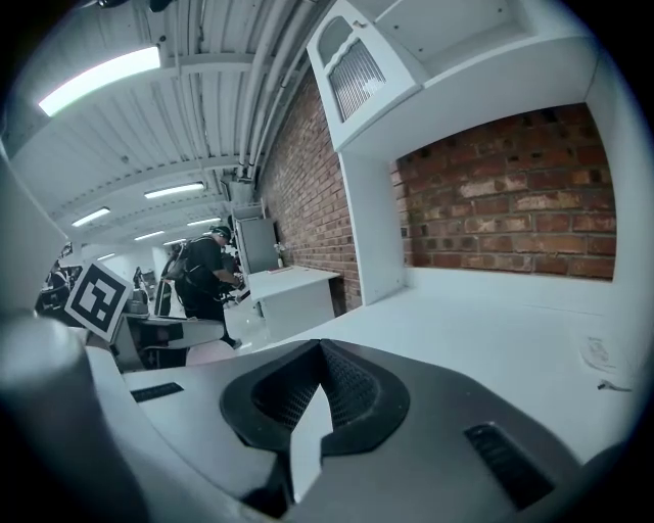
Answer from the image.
### Figure out whether the spot at (237, 228) or the spot at (273, 128) is nearer the camera.
the spot at (273, 128)

### Identify whichever of the spot at (318, 135) and the spot at (387, 150) lies farther from the camera.
the spot at (318, 135)

### From the camera's point of view, which is nearer: the spot at (363, 292) or the spot at (324, 271)?
the spot at (363, 292)

### What's the camera depth reading for the spot at (390, 151)?
44.0 cm

### How far apart are the spot at (387, 150) and the spot at (318, 135) in real space, point to point?
80.2 cm

